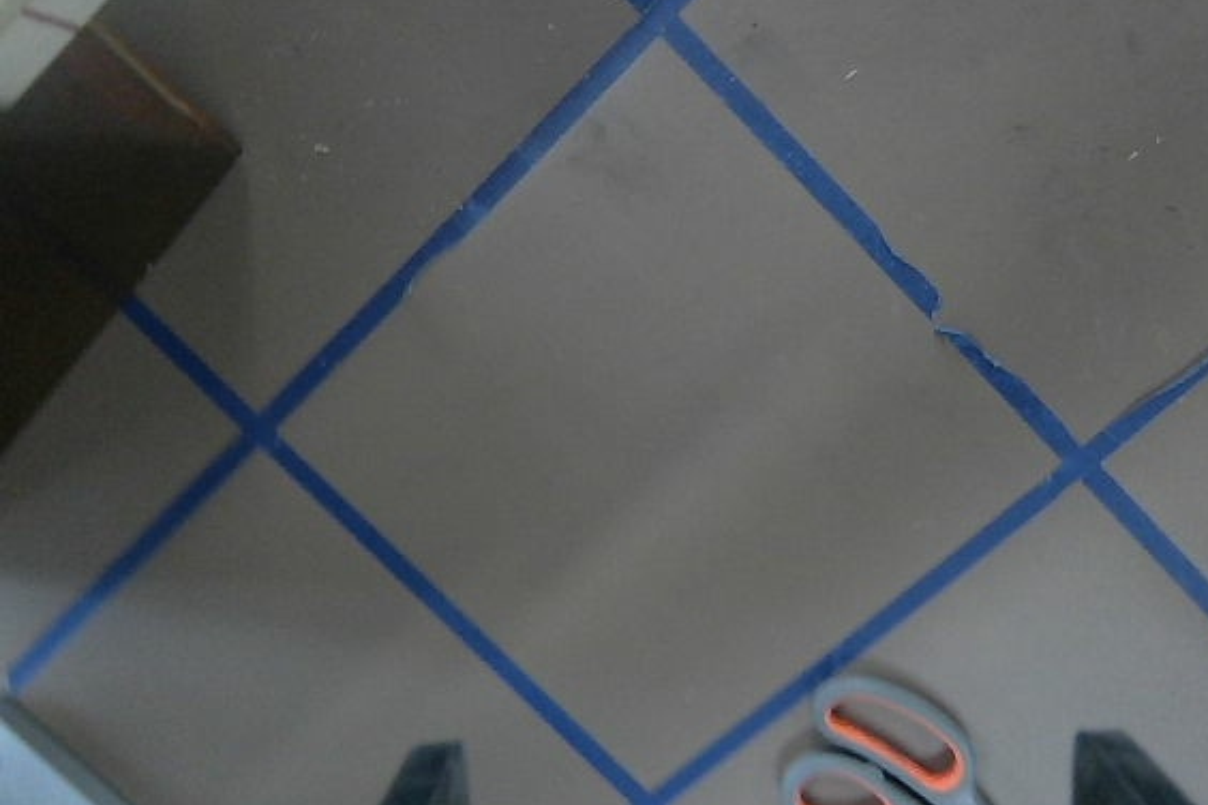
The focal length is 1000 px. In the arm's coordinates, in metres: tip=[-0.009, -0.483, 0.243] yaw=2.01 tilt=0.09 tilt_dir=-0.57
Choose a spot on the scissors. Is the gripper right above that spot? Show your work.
Scissors: at (922, 797)
Spot straight below the gripper: (768, 454)
Offset right in the picture ≈ 0.065 m
Offset up in the picture ≈ -0.153 m
Picture right, in the arm's axes = (cos(yaw), sin(yaw)) = (cos(2.01), sin(2.01)) = (-0.425, 0.905)
Picture up, in the arm's axes = (-sin(yaw), cos(yaw)) = (-0.905, -0.425)
Move = offset right × picture right + offset up × picture up = 0.065 × (-0.425, 0.905) + (-0.153) × (-0.905, -0.425) = (0.111, 0.124) m
New position = tip + move = (-0.009, -0.483) + (0.111, 0.124) = (0.102, -0.359) m
Distance to move = √(0.111² + 0.124²) = 0.166 m
Lined up (within 0.02 m)? 0.166 ≥ 0.02, so no
